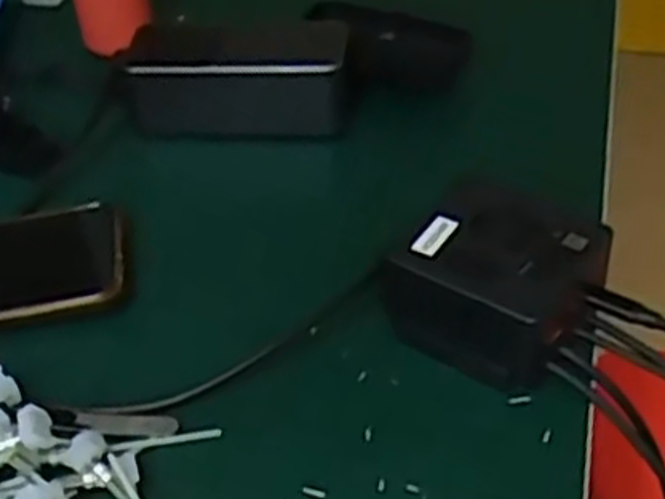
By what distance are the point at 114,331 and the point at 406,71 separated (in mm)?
269

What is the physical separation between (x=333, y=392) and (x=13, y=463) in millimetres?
144

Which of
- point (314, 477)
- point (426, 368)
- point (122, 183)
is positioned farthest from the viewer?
point (122, 183)

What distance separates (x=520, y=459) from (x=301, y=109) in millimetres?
258

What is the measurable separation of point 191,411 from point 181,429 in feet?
0.04

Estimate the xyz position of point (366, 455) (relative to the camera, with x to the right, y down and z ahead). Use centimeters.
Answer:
(1.5, 8.7, 41.2)

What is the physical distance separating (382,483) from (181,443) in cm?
8.8

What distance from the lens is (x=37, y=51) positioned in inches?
26.93

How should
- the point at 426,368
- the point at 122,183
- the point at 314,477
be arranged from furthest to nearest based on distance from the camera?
the point at 122,183
the point at 426,368
the point at 314,477

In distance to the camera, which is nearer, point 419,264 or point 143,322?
point 419,264

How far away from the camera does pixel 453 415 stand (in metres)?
0.43

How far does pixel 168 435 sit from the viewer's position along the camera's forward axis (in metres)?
0.42

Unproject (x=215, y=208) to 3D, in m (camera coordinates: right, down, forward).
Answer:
(-0.069, -0.024, 0.574)

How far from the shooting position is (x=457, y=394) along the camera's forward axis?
440mm

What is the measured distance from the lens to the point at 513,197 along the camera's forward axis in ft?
1.47

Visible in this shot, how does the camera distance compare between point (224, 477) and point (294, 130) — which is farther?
point (294, 130)

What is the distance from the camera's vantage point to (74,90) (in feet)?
2.06

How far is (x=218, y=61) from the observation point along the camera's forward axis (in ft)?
1.87

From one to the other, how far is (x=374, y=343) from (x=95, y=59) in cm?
32.7

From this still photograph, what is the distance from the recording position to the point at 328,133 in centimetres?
59.2

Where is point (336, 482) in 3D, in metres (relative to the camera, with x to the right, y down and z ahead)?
(0.002, 0.097, 0.403)

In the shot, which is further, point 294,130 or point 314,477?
point 294,130

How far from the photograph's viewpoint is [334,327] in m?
0.46
